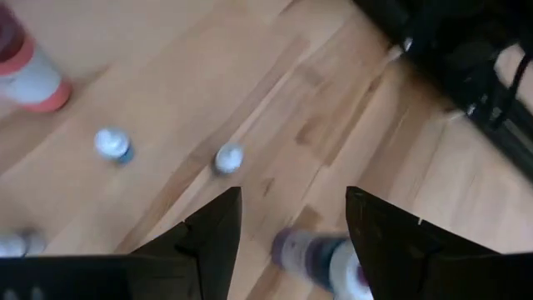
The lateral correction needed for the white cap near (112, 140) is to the left.
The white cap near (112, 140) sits 6.1 inches from the camera.
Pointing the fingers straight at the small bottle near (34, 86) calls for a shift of 5.6 inches left and 1.4 inches up.
